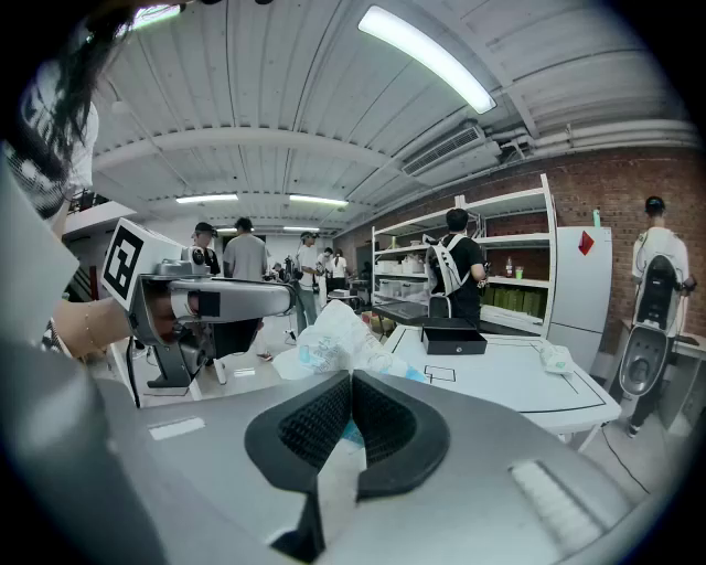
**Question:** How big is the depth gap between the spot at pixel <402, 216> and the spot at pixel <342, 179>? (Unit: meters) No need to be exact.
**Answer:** 0.6 m

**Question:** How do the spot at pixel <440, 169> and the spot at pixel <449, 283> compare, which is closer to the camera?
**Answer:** the spot at pixel <449, 283>

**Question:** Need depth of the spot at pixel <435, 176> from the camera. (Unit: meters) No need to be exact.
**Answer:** 2.3 m

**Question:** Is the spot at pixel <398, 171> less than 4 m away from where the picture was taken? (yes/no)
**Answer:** yes

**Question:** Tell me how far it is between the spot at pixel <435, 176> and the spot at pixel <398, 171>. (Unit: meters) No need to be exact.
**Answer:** 0.6 m

